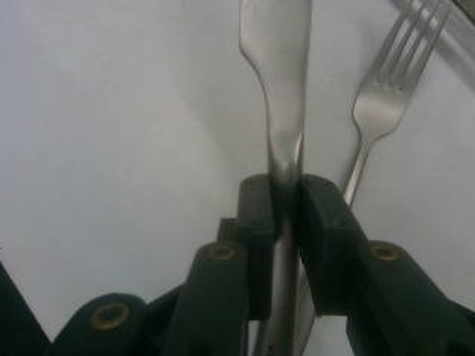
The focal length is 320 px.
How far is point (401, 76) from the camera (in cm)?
15.8
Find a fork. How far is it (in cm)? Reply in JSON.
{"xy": [394, 76], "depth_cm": 15.8}
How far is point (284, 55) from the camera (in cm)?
9.5
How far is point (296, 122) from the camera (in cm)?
9.2
